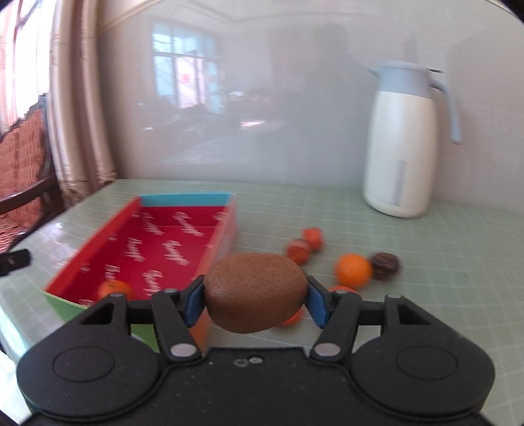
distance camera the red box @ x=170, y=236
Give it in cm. Roughly 36.5 cm.
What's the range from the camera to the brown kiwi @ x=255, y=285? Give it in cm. Around 10.4 cm.
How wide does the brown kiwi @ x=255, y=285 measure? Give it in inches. Maybe 1.9 in.
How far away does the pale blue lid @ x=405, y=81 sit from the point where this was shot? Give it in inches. Around 11.0 in.
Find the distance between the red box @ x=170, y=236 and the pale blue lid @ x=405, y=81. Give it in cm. It comes to 44.7 cm.
